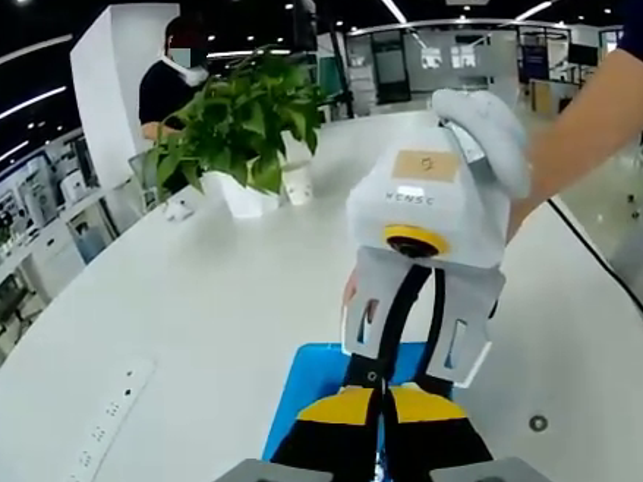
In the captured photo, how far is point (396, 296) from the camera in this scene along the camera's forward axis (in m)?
0.17

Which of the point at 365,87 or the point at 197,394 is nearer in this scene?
the point at 197,394

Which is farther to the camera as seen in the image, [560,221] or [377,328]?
[560,221]

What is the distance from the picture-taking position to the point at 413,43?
4.77 m

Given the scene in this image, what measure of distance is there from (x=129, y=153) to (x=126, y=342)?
9.222 ft

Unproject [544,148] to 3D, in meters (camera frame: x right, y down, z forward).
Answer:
(0.166, -0.074, 0.183)

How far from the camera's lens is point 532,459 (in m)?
0.14

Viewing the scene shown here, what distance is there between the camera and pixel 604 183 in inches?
74.20

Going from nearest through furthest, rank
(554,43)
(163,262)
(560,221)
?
1. (560,221)
2. (163,262)
3. (554,43)

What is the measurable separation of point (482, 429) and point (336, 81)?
182.4cm

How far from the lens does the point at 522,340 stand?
241 mm

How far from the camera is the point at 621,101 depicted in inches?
5.20

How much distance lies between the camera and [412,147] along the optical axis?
12.5 cm

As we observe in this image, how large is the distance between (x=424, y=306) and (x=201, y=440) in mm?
276

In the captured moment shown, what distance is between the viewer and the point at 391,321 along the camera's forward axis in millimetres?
170

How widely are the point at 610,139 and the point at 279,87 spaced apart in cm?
53.8

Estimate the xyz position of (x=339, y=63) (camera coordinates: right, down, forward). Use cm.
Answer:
(6.2, -104.2, 161.2)

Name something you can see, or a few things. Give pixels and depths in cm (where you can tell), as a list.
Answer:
- power strip (103, 446)
- washer (538, 422): 16.8 cm
- potted plant (251, 122): 47.8 cm
